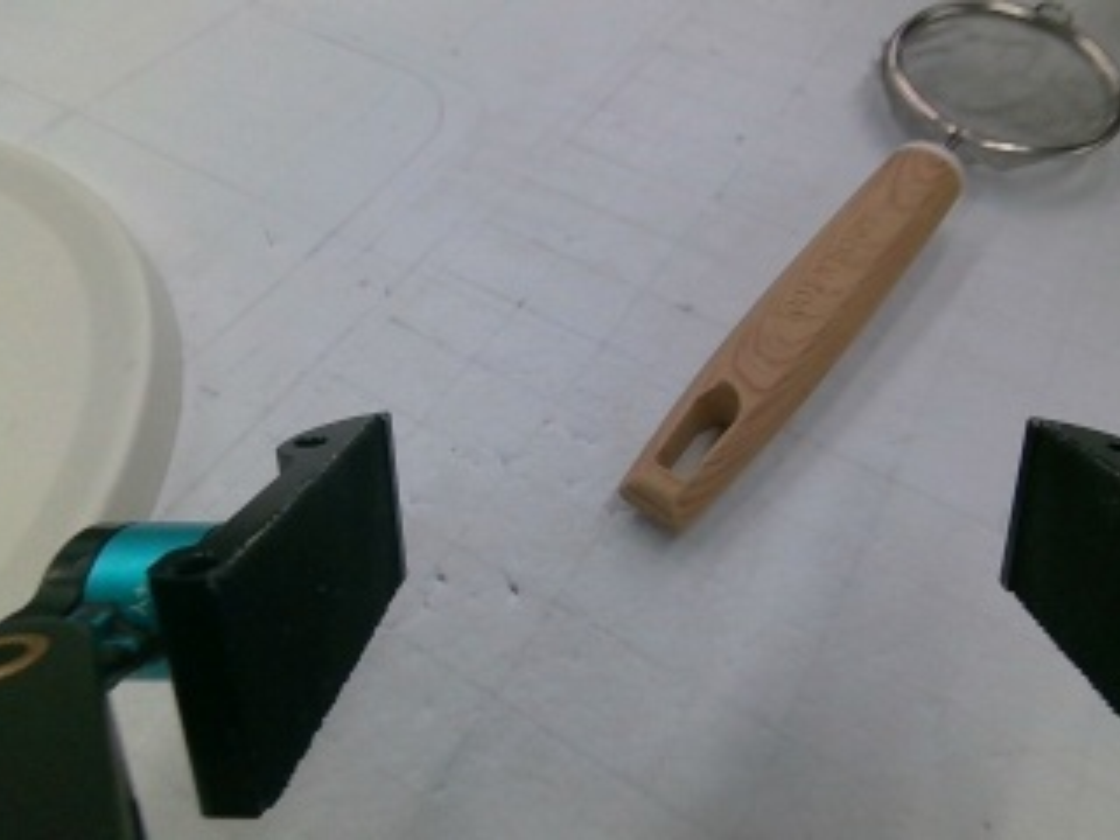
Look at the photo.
**Could you tell me whether the wooden handle would fit into a gap 3.5 cm wide?
A. No B. Yes**
B.

**how far away is the wooden handle from the camera in this shot
A. 28.9 cm B. 8.8 cm C. 16.0 cm**
C.

